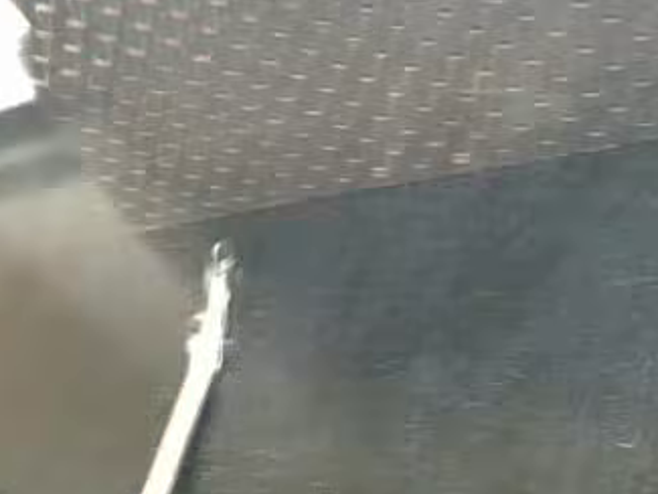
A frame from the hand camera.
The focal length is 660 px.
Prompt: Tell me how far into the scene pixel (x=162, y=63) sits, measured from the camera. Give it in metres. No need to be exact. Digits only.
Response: 0.38

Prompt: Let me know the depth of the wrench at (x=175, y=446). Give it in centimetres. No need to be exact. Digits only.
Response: 34

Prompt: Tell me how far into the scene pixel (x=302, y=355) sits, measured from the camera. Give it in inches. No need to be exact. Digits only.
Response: 14

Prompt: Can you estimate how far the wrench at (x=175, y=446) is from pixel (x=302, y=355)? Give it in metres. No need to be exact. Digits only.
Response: 0.08

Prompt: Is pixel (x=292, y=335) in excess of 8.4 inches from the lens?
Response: Yes.

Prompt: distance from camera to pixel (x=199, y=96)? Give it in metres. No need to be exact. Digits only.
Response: 0.39

